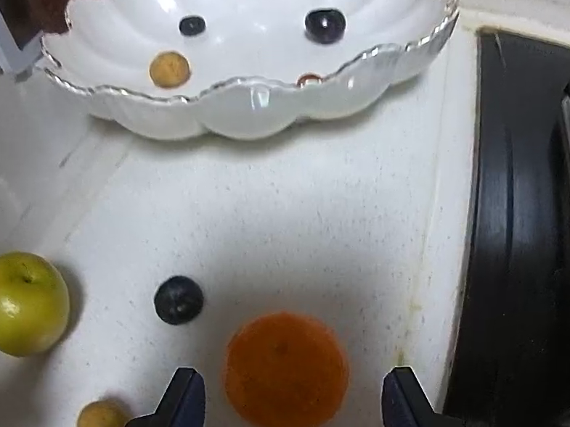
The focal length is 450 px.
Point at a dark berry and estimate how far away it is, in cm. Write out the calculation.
Position in the image: (179, 300)
Opposite edges: (160, 318), (196, 282)
Apparent size = √((196 − 160)² + (318 − 282)²) = 51 px
Physical size ≈ 2.3 cm
Distance = focal length × physical size / apparent size = 450 × 2.3 / 51 = 20.3 cm
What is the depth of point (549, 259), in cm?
18.6
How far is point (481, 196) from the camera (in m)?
0.212
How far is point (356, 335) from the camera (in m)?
0.182
